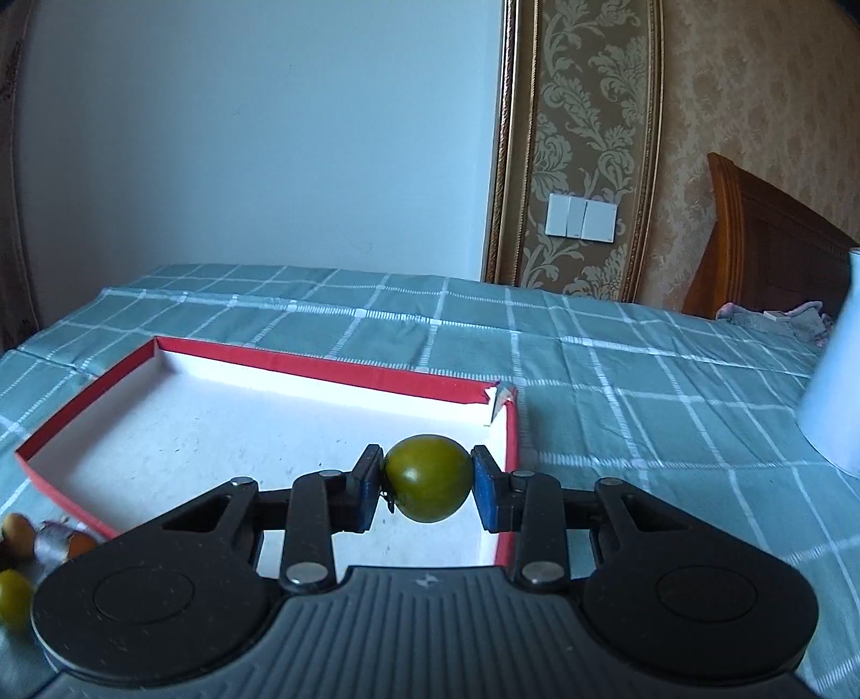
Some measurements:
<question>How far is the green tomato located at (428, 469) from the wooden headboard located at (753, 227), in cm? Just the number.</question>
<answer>117.7</answer>
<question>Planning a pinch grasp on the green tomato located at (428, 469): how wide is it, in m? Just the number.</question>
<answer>0.028</answer>
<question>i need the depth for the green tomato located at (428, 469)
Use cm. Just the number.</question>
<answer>12.0</answer>
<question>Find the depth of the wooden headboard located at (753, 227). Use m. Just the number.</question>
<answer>0.782</answer>
